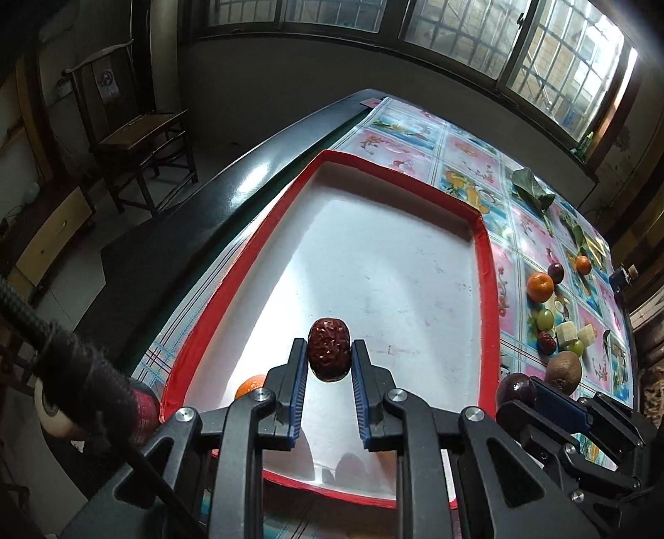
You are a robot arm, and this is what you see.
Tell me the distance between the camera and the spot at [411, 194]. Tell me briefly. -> Around 271 mm.
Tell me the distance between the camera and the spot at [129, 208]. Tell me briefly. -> Around 1128 mm.
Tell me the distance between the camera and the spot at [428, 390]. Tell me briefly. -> Around 165 mm.
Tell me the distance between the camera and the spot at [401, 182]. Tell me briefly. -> Around 266 mm.
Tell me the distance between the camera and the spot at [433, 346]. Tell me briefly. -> Around 186 mm.
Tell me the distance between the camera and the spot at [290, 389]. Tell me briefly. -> Around 83 mm.
